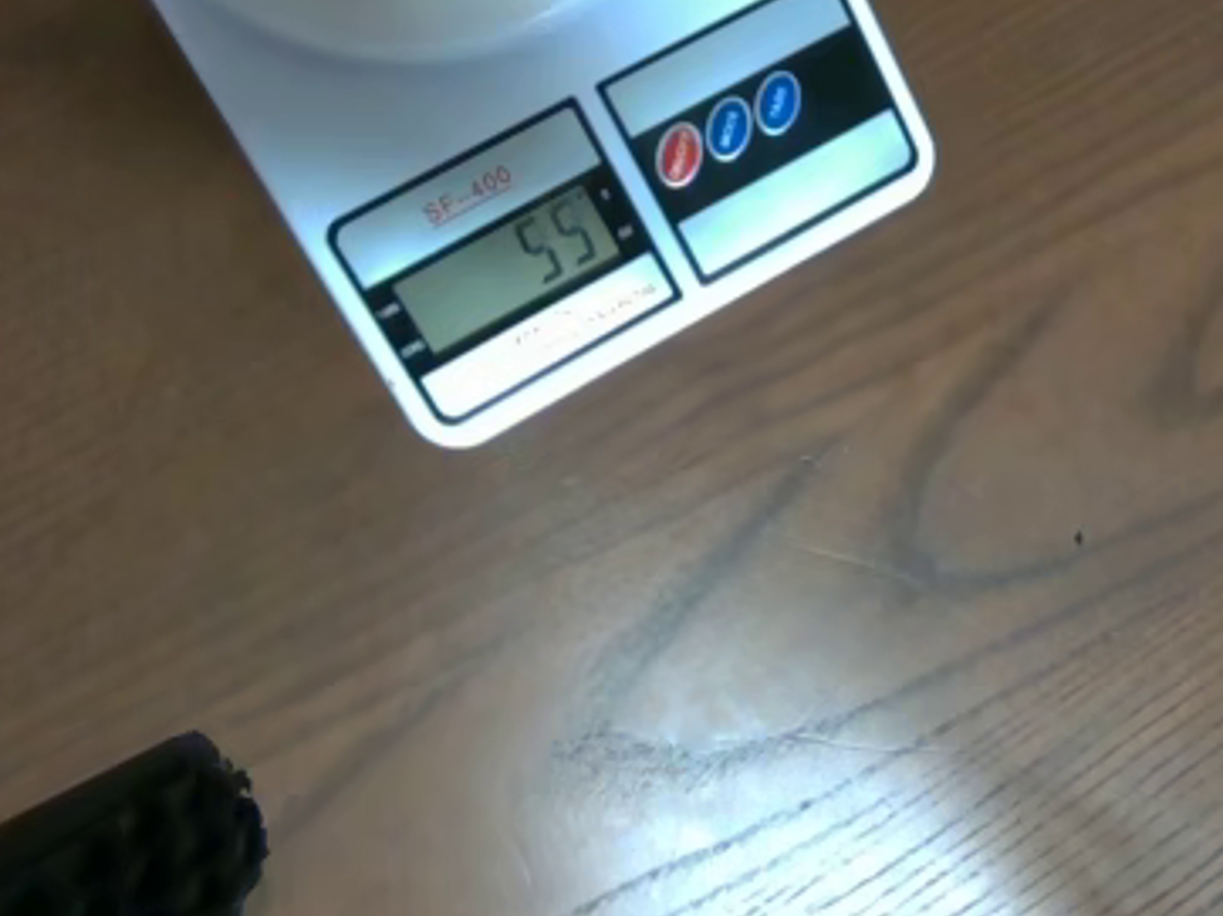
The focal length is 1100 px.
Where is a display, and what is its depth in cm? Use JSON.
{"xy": [538, 255], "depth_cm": 27.1}
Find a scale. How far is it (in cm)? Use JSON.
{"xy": [552, 187], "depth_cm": 26.8}
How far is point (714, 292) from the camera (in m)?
0.28
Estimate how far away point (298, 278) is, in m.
0.28
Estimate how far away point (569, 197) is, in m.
0.27
